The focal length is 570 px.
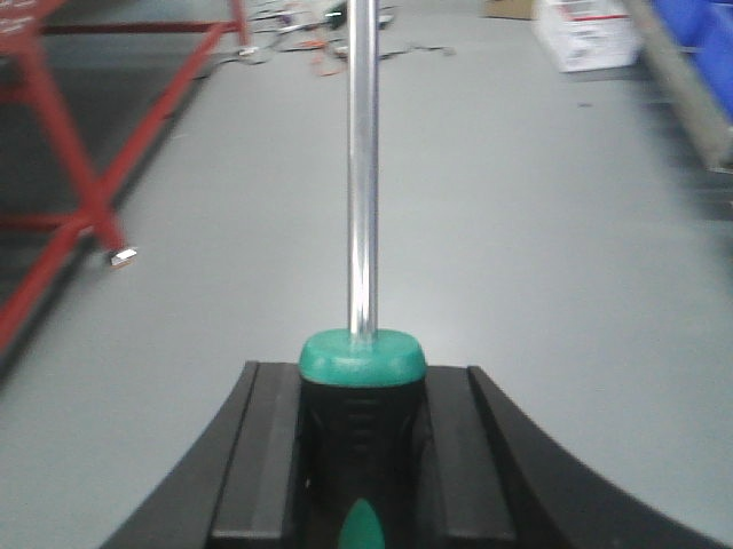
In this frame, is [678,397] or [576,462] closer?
[576,462]

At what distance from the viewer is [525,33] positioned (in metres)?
2.67

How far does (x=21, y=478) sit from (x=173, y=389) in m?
0.36

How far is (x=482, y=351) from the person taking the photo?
140.8 cm

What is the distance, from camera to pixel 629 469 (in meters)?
1.18

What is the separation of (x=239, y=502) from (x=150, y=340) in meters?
1.53

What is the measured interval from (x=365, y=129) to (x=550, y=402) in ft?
3.90

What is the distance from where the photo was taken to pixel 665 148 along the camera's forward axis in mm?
1957

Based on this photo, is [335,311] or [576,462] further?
[335,311]

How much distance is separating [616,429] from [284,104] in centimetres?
171.9

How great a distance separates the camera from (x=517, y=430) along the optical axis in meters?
0.09

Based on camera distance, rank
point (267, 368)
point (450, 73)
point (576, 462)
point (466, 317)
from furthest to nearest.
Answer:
point (450, 73)
point (466, 317)
point (267, 368)
point (576, 462)

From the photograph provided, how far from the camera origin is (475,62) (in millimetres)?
2496

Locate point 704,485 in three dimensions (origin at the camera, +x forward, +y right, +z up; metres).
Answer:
(1.153, 0.688, -0.467)

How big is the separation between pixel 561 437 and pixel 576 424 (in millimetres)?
52

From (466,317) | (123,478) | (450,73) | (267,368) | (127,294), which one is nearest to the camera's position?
(267,368)

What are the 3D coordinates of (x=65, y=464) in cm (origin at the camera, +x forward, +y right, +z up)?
(127.0, -66.6, -46.7)

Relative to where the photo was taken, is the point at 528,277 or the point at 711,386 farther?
the point at 528,277

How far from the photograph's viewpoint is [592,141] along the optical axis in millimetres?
2014

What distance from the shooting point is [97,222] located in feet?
5.30

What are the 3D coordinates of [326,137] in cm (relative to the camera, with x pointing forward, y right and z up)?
(213.5, -14.5, 44.6)

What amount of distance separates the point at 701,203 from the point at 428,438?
195.0 centimetres

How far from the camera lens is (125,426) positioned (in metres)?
1.33
